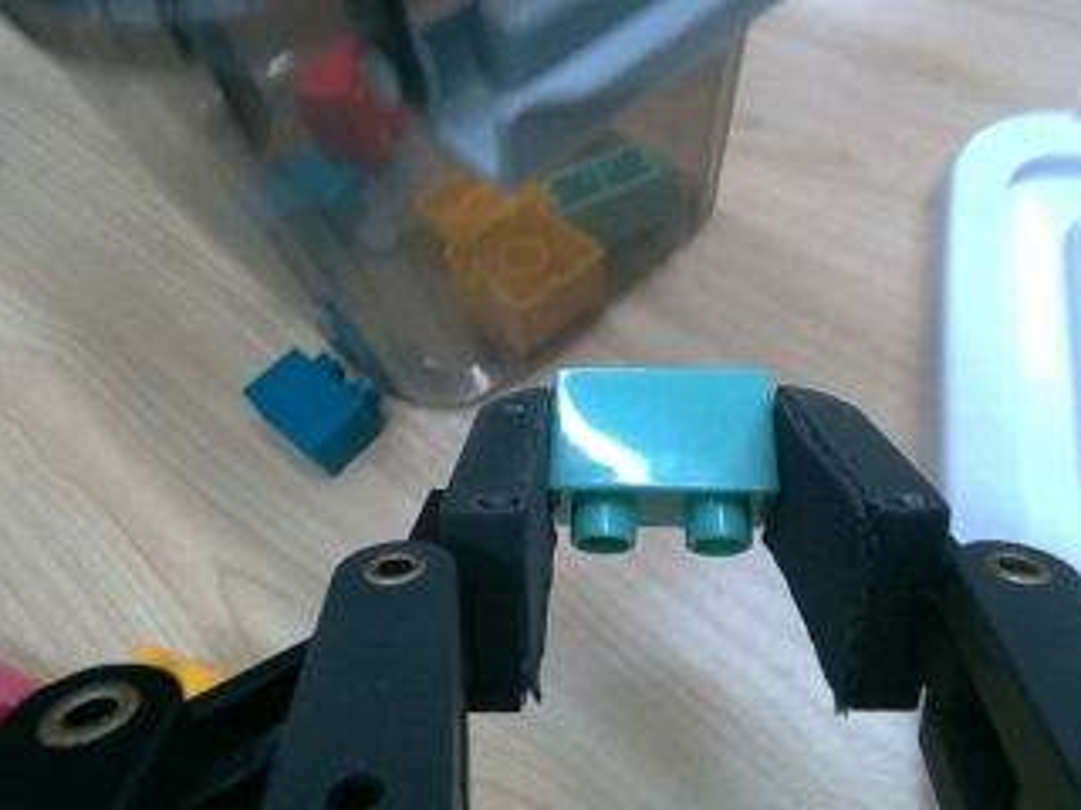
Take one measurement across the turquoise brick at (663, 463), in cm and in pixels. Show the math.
True span: about 2.0 cm
Endpoints: (663, 369), (663, 524)
Span in pixels = 524 - 369 = 155 px
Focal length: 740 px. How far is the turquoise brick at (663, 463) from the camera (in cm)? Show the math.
Distance from the camera = focal length * true span / span in pixels = 740 * 2.0 / 155 = 9.5 cm
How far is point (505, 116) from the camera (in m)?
0.099
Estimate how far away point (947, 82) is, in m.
0.266
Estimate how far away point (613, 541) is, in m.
0.088
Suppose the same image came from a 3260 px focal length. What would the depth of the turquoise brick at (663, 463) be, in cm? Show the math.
Distance from the camera = focal length * true span / span in pixels = 3260 * 2.0 / 155 = 42.1 cm
